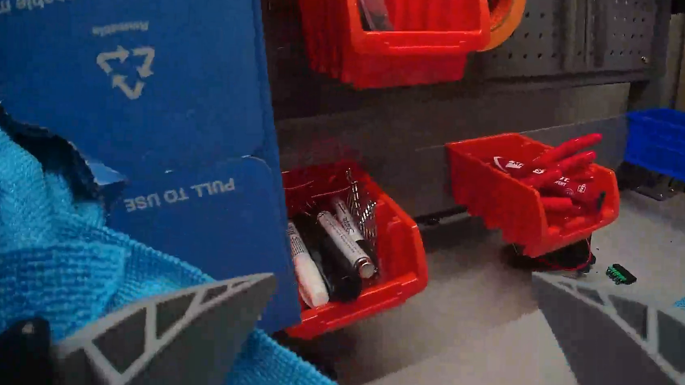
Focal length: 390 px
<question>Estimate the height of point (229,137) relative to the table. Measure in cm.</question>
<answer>about 25.0cm</answer>
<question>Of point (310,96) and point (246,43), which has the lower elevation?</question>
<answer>point (310,96)</answer>
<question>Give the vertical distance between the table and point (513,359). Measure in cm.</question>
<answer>about 0.0cm</answer>
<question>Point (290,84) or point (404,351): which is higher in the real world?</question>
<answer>point (290,84)</answer>
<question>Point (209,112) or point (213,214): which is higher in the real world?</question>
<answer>point (209,112)</answer>
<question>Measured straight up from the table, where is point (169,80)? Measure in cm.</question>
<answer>about 27.3cm</answer>
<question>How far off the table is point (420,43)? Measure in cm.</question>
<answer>about 27.6cm</answer>
